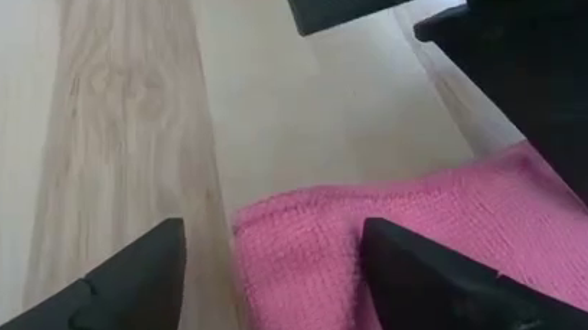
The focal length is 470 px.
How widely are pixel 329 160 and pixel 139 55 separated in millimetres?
70

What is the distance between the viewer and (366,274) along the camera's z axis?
0.377 ft

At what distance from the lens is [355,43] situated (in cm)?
18.4

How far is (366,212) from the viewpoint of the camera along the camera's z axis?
0.128 meters

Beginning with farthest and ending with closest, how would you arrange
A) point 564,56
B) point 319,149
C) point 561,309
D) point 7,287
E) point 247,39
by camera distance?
point 247,39
point 319,149
point 564,56
point 7,287
point 561,309

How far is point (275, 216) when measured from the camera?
11.8cm

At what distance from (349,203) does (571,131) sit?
2.43 inches

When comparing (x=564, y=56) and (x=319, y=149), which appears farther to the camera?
(x=319, y=149)

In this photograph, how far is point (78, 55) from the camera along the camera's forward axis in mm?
140

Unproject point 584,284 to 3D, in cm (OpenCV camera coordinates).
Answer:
(7.4, 3.1, 13.3)

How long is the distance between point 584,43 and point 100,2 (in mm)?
146

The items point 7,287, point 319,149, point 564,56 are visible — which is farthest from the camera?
point 319,149

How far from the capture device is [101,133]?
12.4 cm

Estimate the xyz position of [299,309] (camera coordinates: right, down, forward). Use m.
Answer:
(0.001, 0.032, 0.106)

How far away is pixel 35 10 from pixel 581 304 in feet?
0.598

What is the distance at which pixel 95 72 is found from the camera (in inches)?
5.39

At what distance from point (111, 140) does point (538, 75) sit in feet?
0.370

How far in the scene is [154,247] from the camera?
0.085 meters

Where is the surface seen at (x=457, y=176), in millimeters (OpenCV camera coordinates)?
(48, 3, 147)

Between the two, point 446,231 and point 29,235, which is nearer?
point 29,235

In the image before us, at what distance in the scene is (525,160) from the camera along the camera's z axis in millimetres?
158

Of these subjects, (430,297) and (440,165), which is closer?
(430,297)

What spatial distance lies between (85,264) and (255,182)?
0.161ft
